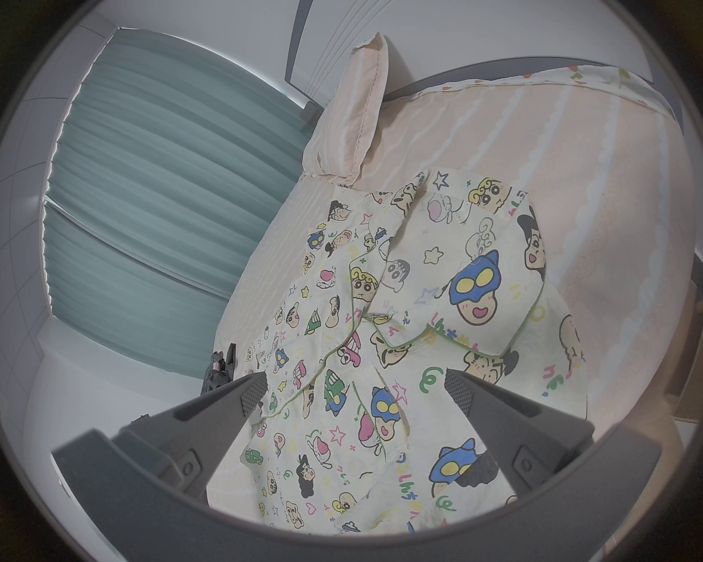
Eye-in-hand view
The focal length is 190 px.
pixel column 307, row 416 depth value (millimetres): 234
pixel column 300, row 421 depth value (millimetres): 240
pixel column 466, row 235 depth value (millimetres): 174
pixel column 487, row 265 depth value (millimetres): 121
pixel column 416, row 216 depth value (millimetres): 228
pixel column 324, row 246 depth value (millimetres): 355
